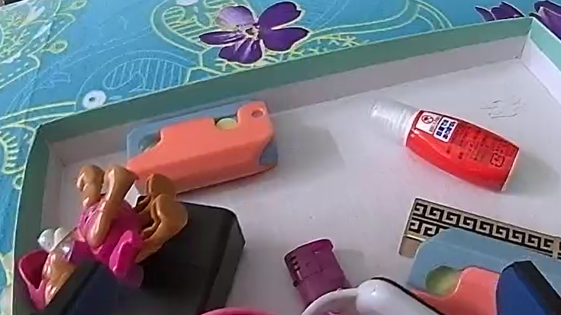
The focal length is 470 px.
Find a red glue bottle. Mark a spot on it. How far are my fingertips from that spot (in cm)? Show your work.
Where the fingertips would meet: at (307, 262), depth ≈ 12.9 cm
Red glue bottle: at (451, 143), depth ≈ 20.6 cm
Forward = object depth − fingertip depth = 20.6 − 12.9 = 7.7 cm
Right of the fingertips ≈ 6.6 cm
Down from the fingertips ≈ -3.2 cm
Total distance = √(forward² + right² + down²) = √(7.7² + 6.6² + (-3.2)²) = 10.6 cm
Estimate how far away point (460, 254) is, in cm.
15.5
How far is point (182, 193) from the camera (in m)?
0.212
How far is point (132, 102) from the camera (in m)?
0.219
